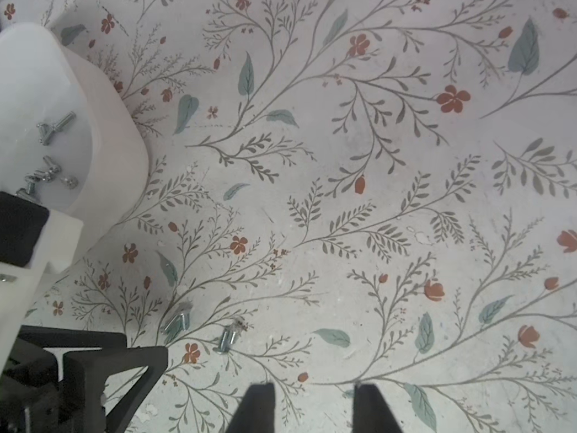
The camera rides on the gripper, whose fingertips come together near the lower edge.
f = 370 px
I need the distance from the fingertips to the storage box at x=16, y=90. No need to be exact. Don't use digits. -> Fifteen inches
